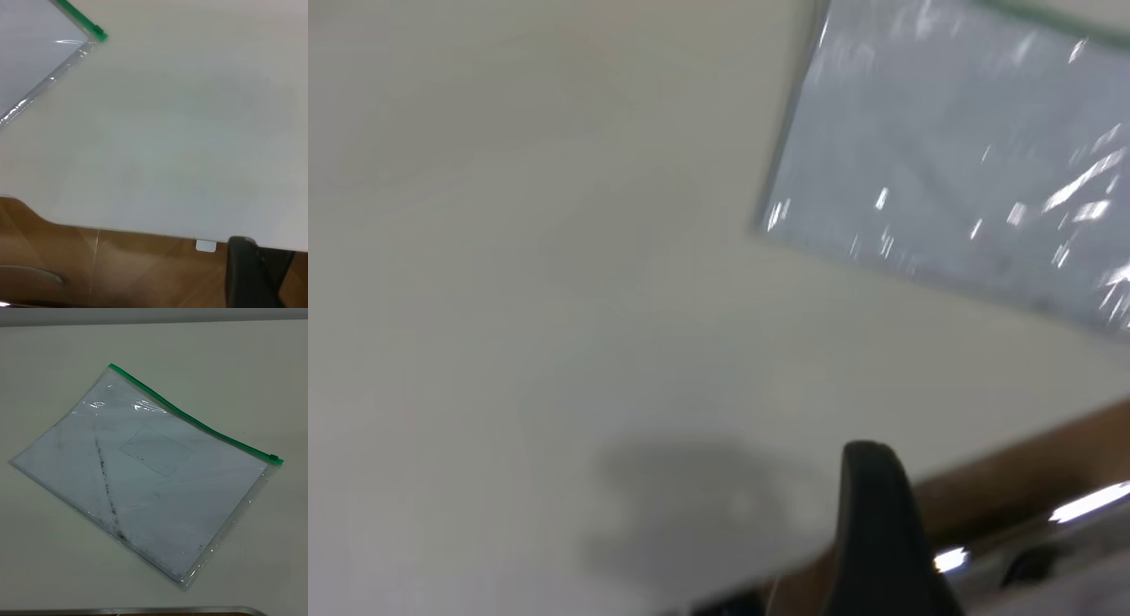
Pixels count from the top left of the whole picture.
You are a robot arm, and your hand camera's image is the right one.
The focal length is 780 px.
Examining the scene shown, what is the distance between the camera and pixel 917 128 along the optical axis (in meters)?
0.599

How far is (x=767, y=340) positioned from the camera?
57.7 cm

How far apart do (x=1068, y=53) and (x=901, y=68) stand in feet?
0.416

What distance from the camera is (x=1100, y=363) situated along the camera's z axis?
0.581m

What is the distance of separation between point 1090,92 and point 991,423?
263 mm

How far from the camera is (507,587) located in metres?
0.544

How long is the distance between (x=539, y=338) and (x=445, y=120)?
0.596 ft

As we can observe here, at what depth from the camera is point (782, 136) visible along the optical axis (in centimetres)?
59.5

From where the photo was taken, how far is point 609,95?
1.974ft

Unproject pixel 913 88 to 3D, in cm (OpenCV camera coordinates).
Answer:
(14.1, -17.5, 60.3)

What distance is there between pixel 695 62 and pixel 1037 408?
0.363 metres

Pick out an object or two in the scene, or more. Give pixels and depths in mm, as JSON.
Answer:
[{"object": "bag", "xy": [963, 154], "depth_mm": 598}]

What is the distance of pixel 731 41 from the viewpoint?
0.611 m

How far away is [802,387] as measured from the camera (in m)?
0.572

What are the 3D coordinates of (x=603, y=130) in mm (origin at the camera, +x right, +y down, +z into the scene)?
(-94, -142, 597)
